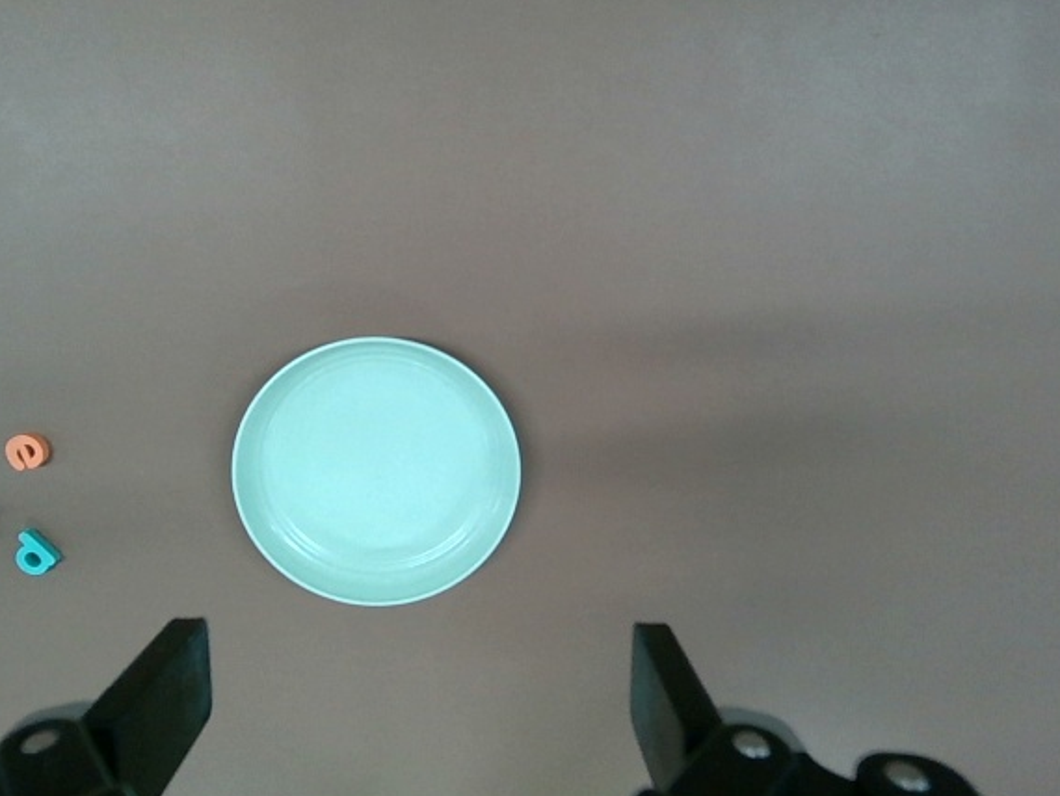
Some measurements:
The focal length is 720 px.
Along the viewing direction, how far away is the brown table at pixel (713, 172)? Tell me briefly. It's about 48.4 cm away.
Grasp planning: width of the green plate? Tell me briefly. It measures about 20.0 cm.
